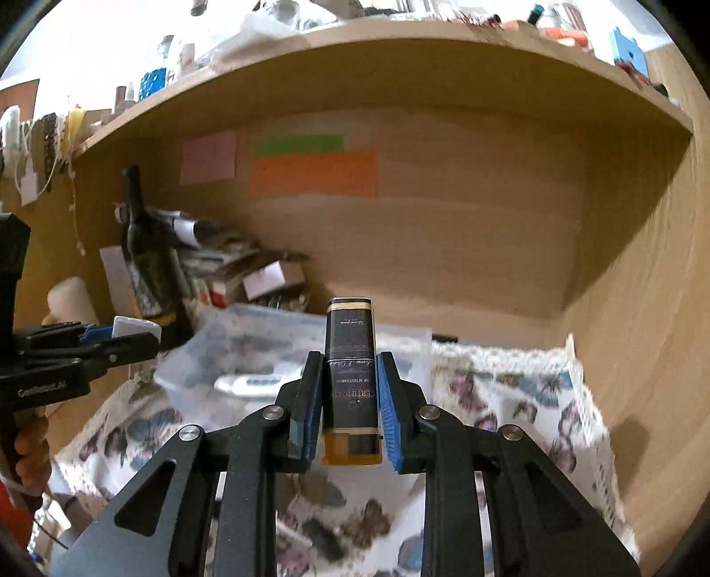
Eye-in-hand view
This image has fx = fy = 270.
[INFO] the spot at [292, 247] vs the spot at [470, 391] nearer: spot at [470, 391]
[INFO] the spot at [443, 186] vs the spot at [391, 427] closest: spot at [391, 427]
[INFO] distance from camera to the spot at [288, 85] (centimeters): 20.1
